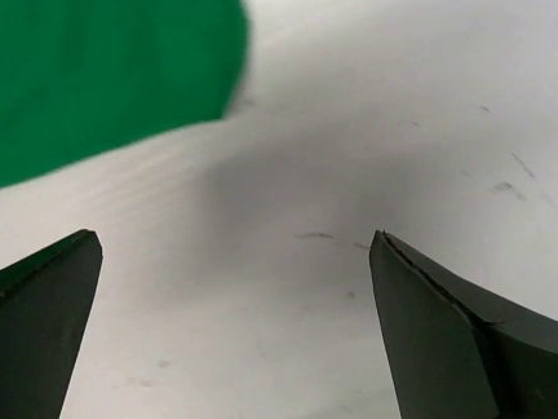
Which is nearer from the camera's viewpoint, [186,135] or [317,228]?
[186,135]

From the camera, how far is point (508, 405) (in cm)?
7.4

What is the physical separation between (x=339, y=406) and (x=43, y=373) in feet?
0.637

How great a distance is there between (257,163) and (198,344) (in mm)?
98

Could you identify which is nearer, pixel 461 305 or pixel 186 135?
pixel 461 305

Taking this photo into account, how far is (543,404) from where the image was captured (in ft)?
0.215

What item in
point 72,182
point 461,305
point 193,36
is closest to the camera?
point 461,305

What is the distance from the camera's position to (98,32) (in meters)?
0.189

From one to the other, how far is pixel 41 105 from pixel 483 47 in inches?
7.01

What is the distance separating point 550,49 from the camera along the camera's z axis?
202mm

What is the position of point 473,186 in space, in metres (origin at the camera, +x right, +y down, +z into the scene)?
(0.085, -0.010, 0.224)

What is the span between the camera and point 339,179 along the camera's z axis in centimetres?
21.9

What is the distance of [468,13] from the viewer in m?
0.194

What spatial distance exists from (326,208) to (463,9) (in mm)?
96

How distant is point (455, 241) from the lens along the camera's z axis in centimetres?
23.5

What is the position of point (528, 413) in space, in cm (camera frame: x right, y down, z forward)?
(3.3, 2.7, 6.9)

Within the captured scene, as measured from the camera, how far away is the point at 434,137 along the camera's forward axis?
0.702ft

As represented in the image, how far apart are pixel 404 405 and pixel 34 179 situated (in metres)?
0.171

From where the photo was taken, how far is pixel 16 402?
98 millimetres

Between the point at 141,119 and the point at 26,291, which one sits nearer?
the point at 26,291

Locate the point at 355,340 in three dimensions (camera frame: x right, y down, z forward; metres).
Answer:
(0.038, 0.065, 0.255)

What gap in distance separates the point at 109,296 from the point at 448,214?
161 millimetres

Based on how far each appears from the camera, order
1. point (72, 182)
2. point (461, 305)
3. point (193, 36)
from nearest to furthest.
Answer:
point (461, 305), point (193, 36), point (72, 182)
